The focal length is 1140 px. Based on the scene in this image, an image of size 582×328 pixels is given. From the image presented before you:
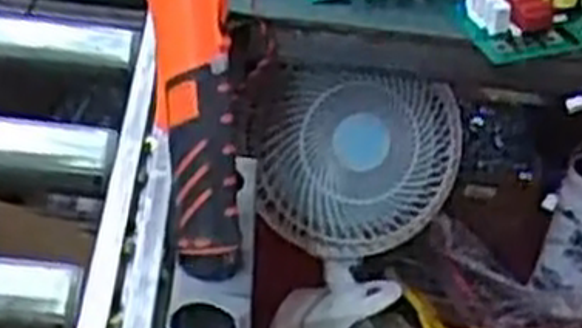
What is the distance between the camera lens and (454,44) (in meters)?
0.877

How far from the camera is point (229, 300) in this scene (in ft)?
2.287

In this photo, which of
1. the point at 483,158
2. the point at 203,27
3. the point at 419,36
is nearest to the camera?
the point at 203,27

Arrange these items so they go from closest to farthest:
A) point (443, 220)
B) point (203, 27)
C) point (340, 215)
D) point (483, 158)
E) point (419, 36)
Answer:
point (203, 27), point (419, 36), point (340, 215), point (443, 220), point (483, 158)

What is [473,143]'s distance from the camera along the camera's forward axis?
140.4cm

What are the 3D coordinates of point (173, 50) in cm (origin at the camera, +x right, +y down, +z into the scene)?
(-7.1, -6.9, 68.9)

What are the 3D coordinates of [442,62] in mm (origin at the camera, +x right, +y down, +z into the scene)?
(120, -80, 897)

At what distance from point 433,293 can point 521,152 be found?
30.0cm

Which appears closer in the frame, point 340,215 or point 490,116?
point 340,215

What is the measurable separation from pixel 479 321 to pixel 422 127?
0.233 meters

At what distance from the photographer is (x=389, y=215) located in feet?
3.465

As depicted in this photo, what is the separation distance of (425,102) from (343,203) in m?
0.126

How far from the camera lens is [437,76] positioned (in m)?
0.908

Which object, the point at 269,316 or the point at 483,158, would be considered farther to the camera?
the point at 483,158

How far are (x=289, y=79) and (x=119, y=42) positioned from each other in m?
0.142

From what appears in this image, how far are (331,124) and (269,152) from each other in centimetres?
6.6

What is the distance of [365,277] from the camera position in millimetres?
1141

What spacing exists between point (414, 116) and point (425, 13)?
5.28 inches

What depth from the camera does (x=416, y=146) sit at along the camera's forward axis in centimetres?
101.4

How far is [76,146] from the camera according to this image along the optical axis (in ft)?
2.563

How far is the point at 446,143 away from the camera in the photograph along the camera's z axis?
3.428 feet

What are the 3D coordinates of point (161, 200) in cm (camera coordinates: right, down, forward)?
(-8.1, 2.3, 71.5)

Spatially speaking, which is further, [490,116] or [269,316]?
[490,116]
